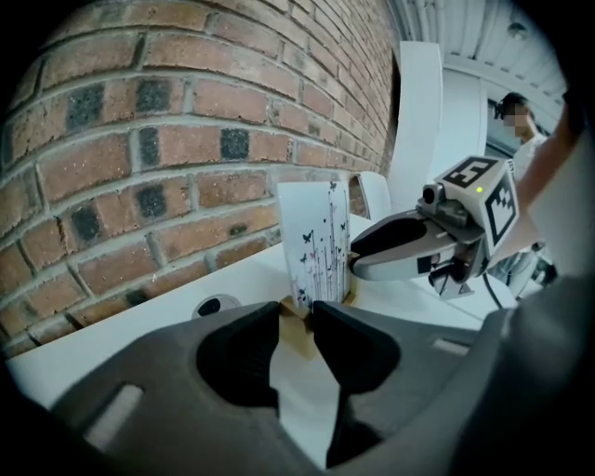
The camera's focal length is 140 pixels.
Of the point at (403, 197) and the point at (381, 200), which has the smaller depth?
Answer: Going with the point at (381, 200).
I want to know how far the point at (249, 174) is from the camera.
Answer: Estimated at 19.6 cm.
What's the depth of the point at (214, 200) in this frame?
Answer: Depth: 17.1 cm.
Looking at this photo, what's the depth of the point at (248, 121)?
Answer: 15.7 cm.
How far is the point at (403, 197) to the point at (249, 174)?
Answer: They're about 95.0 cm apart.
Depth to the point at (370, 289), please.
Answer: That's 19.1 cm.
